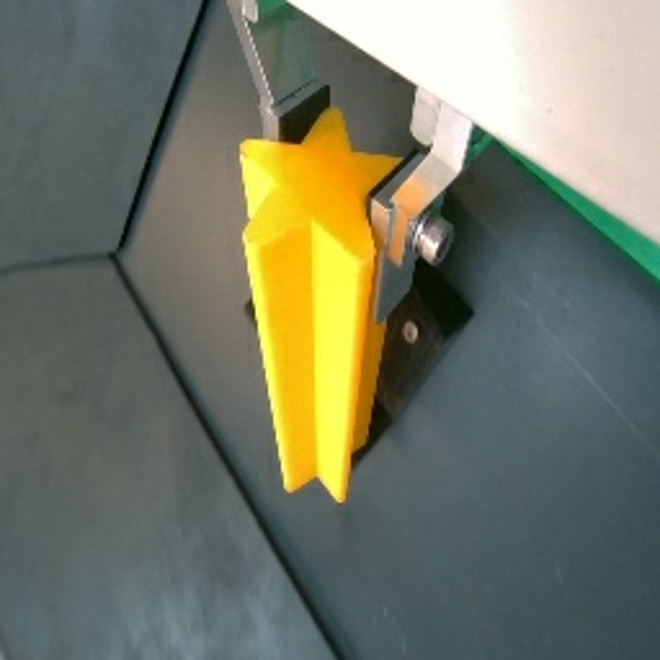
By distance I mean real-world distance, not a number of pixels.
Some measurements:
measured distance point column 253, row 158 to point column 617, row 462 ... 0.229 m
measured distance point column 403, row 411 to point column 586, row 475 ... 0.111 m
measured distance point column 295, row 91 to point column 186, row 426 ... 0.300 m
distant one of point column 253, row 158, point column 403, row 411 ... point column 403, row 411
